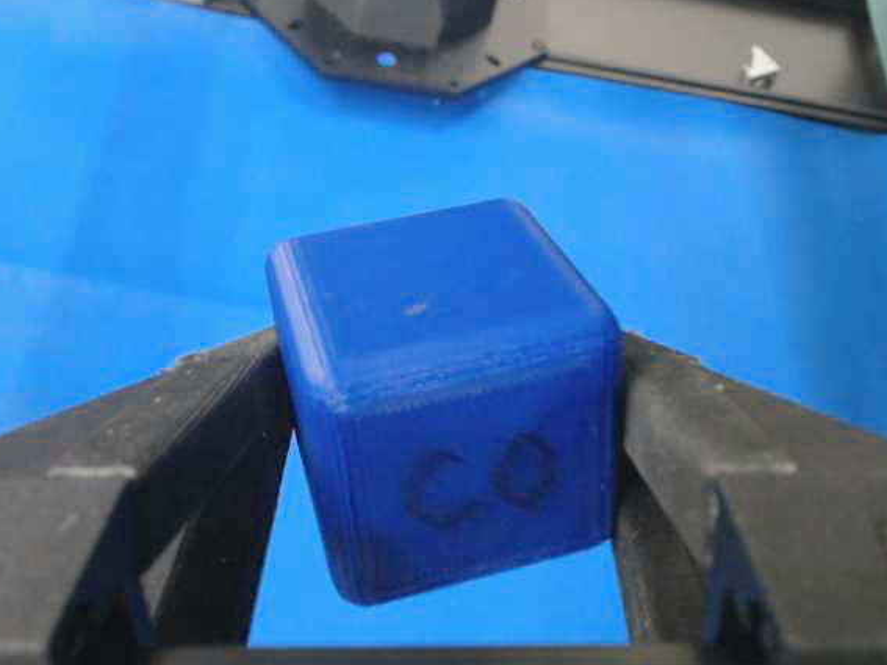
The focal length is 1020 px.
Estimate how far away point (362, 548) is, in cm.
12.4
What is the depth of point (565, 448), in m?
0.12
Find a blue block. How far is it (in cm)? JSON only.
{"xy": [452, 354], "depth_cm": 11.7}
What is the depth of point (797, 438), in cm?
10.1
